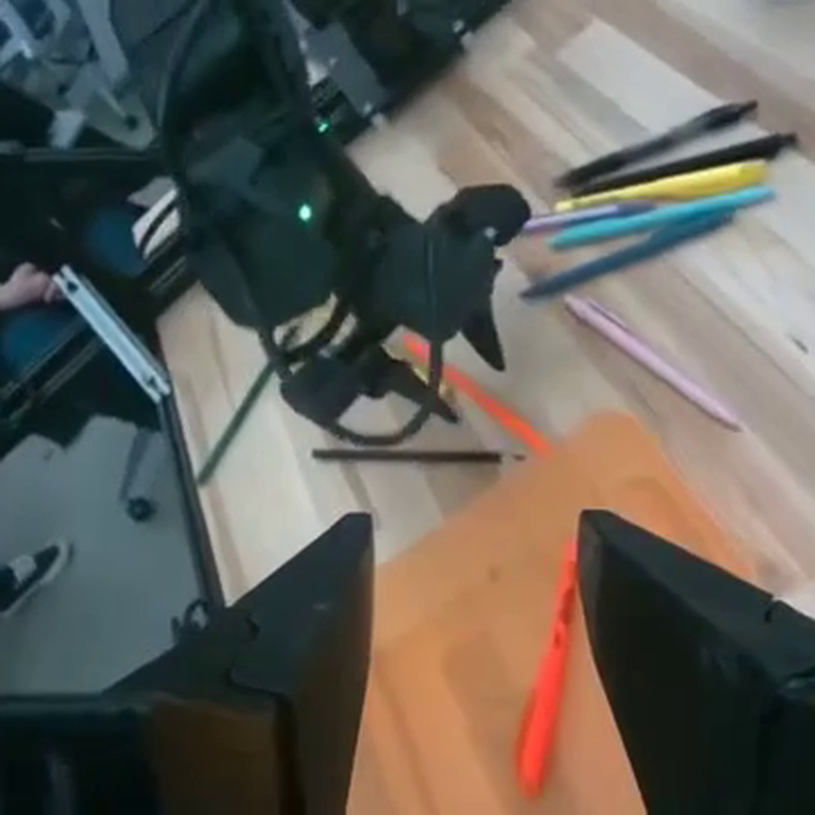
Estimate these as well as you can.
If the arm picks up objects in order from the left of the image to the right, which does it grab first, the pink pencil located at column 587, row 309 or the yellow pencil located at column 723, row 179?
Answer:
the pink pencil
If a tag for the gripper must sit beside it facing the yellow pencil located at column 723, row 179, should it go on the gripper's right or left side?
Answer:
right
Suppose the planner flips the frame vertically. Which side, right or left, holds the pink pencil located at column 587, row 309?
Answer:
right
